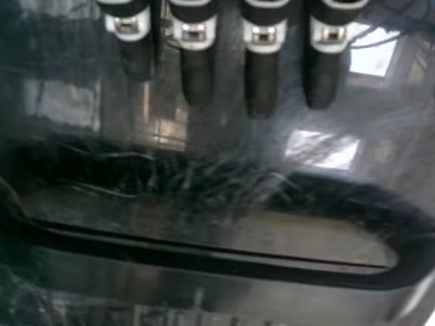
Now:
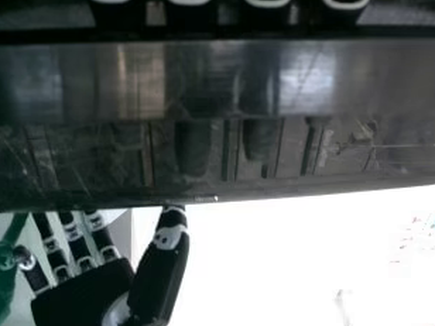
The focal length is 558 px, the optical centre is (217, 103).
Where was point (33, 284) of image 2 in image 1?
out of view
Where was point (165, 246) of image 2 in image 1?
out of view
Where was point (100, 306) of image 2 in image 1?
out of view
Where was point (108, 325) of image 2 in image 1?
out of view
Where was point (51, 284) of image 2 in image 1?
out of view
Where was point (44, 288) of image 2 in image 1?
out of view
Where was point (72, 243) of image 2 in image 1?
out of view
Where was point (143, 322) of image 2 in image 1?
out of view
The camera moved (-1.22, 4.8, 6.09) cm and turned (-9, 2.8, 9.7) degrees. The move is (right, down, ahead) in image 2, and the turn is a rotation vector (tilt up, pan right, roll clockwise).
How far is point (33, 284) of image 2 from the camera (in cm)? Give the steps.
Match in image 1: out of view, so can't triangulate
Depth ≈ 34.8 cm
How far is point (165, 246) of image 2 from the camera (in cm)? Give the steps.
Match in image 1: out of view, so can't triangulate
Depth ≈ 32.2 cm
